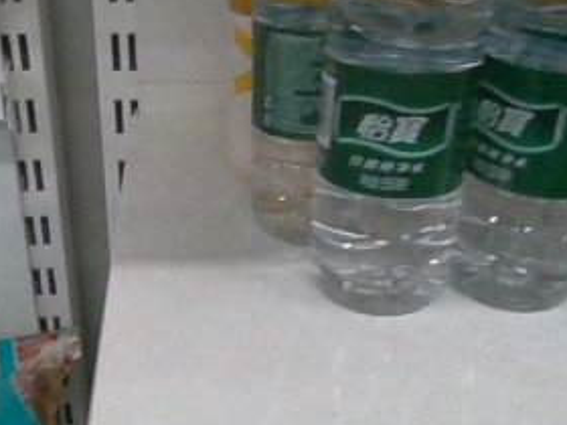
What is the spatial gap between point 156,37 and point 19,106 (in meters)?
0.114

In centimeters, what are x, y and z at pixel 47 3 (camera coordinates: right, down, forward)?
(-16.9, -15.0, 57.1)

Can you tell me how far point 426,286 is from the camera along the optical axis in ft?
1.246

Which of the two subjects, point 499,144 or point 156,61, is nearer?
point 499,144

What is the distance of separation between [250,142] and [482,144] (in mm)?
153

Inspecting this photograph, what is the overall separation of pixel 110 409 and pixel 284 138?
0.533 feet

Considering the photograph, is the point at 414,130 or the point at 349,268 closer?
the point at 414,130

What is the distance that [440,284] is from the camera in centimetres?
38.7

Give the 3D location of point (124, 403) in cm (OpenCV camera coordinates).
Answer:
(-6.3, 7.6, 31.7)

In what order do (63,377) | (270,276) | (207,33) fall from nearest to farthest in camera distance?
(270,276), (207,33), (63,377)

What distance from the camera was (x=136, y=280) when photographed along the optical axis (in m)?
0.397

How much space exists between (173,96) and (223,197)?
0.456 feet

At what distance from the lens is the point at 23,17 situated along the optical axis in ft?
1.819

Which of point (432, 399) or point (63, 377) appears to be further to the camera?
point (63, 377)

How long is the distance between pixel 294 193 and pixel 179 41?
0.671 ft

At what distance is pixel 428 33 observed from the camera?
318mm

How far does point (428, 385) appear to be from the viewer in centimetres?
33.8

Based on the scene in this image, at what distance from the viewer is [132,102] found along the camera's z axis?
591mm

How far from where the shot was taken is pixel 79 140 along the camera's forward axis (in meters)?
0.628

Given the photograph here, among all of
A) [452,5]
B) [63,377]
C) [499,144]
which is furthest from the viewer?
[63,377]

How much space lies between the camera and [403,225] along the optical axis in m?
0.357

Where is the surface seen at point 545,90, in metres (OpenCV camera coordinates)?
(0.102, -0.048, 0.333)

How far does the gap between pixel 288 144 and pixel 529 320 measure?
14.0 centimetres
